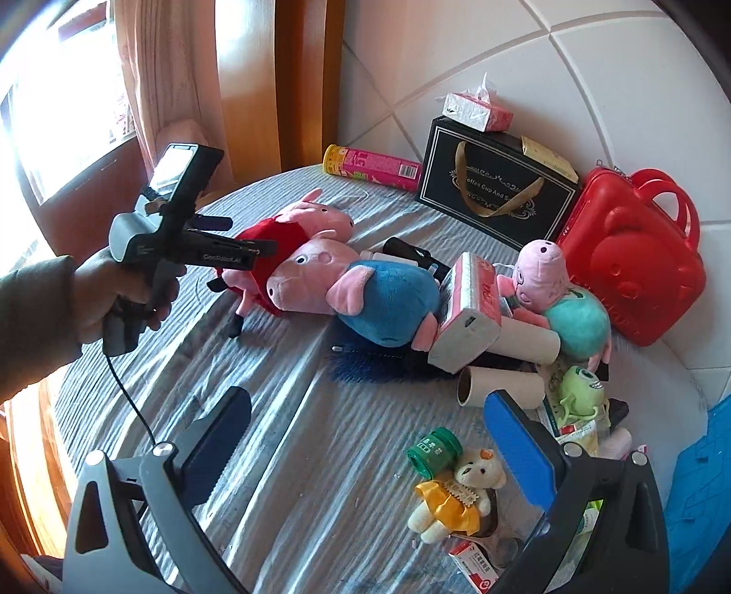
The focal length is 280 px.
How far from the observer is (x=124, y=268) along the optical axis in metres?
0.154

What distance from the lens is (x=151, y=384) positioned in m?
0.268

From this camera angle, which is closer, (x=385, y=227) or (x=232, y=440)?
(x=232, y=440)

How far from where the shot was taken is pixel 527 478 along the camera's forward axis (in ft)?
0.235

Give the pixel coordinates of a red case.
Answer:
[635, 261]

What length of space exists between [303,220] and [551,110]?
509mm

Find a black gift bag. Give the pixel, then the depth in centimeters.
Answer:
(498, 192), 42.4 centimeters

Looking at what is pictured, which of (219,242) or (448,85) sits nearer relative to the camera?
(219,242)

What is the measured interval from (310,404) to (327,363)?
0.052m

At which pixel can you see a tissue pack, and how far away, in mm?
(471,315), 247 mm

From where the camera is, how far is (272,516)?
0.697ft

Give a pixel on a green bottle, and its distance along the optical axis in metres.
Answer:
(434, 453), 0.234 metres

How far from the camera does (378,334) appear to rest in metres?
0.279

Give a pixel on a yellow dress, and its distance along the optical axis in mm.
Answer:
(453,502), 211 mm

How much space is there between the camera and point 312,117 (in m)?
0.570

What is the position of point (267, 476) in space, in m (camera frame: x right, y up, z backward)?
(-0.098, -0.167, -0.236)

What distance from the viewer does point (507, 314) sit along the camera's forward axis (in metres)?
0.336

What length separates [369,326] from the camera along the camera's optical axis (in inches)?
11.00

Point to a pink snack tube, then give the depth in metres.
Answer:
(370, 167), 0.521 metres

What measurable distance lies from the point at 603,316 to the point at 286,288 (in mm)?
384

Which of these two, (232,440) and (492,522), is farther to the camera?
(492,522)

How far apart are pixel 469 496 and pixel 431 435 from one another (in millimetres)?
77

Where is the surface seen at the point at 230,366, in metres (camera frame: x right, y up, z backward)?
(-0.159, -0.066, -0.301)
